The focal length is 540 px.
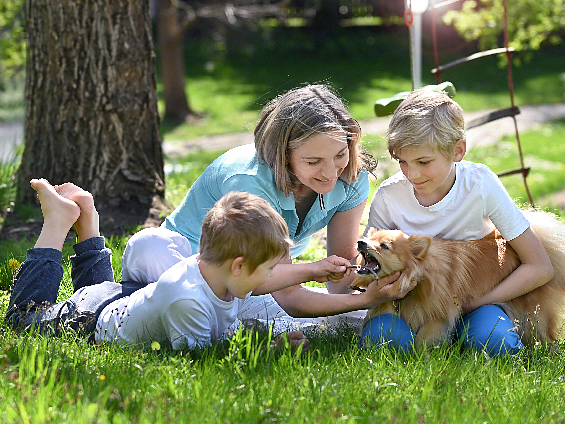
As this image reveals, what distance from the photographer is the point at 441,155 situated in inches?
110

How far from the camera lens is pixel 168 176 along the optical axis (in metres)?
5.78

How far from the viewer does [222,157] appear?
3035 mm

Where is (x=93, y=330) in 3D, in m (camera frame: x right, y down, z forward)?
(-0.92, 0.58, 2.63)

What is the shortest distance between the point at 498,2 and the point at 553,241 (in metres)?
5.10

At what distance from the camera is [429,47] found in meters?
21.7

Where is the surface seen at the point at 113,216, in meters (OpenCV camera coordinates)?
(-1.38, 0.04, 4.42)

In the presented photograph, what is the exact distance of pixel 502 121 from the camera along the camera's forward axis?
13769 mm

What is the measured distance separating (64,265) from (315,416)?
2.29 m

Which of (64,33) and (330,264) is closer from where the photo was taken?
(330,264)

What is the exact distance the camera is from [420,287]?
9.25 ft

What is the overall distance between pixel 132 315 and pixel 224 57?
19.2 meters

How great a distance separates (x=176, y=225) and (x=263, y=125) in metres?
0.76

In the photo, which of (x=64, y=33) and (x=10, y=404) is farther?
(x=64, y=33)

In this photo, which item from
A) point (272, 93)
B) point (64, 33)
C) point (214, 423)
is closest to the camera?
point (214, 423)

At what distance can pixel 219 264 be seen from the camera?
2407 mm

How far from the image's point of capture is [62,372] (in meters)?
2.08

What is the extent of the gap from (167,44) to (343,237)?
11.5 m

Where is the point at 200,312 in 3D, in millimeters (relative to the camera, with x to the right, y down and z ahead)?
(-366, 449, 2428)

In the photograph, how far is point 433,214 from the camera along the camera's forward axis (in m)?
2.98

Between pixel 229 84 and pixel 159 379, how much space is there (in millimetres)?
16450

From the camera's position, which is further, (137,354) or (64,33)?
(64,33)

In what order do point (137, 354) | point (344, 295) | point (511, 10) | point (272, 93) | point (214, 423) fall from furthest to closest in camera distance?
point (272, 93) → point (511, 10) → point (344, 295) → point (137, 354) → point (214, 423)
